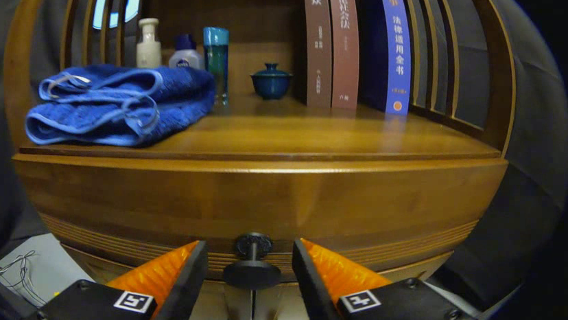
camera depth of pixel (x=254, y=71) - 436mm
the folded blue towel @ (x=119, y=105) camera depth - 134mm
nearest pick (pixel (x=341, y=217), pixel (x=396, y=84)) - Pixel (x=341, y=217)
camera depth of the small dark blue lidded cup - 338mm
